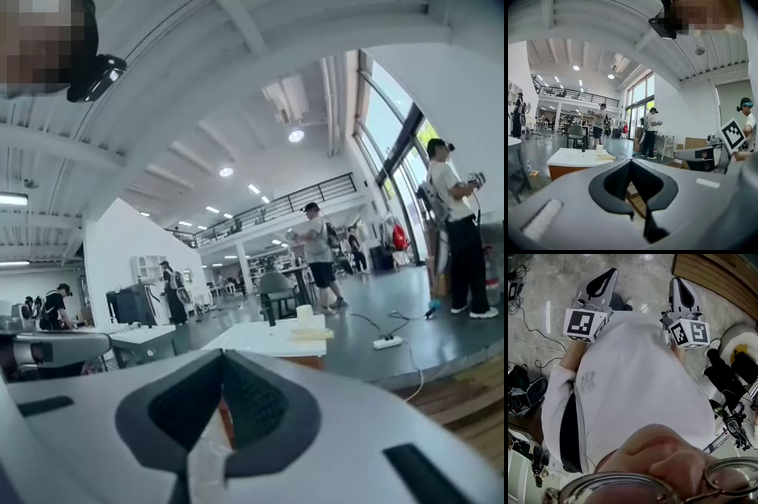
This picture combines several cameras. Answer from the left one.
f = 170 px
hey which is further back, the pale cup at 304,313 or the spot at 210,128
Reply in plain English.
The spot at 210,128 is further away.
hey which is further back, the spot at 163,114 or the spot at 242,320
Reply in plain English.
The spot at 242,320 is further away.
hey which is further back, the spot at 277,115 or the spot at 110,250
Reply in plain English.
The spot at 277,115 is further away.
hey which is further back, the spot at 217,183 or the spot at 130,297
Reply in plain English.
The spot at 217,183 is further away.
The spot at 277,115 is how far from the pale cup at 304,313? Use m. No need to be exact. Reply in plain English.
Estimated: 5.7 m.
